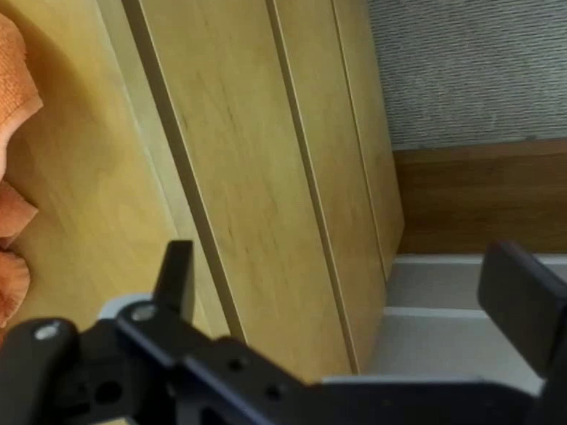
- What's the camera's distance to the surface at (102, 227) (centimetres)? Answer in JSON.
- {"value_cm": 34.9}
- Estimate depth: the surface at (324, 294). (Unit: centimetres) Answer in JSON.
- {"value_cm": 60.6}
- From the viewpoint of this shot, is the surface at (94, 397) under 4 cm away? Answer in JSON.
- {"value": false}
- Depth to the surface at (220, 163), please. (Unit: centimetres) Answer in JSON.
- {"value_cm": 39.8}
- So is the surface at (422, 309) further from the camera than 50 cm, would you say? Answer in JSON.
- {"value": true}
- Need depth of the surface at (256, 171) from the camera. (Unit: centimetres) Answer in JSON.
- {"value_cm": 45.9}
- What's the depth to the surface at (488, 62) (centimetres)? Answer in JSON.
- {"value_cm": 95.7}
